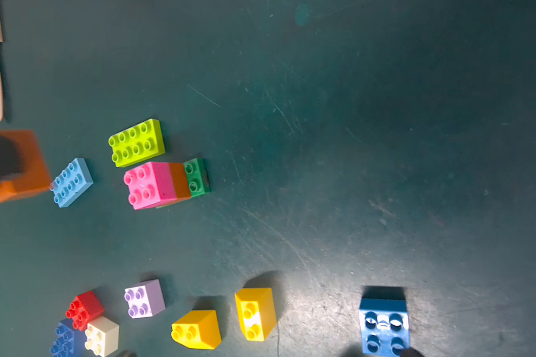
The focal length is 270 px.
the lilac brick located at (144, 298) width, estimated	3.7 centimetres
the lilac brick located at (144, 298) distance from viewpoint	28.2 centimetres
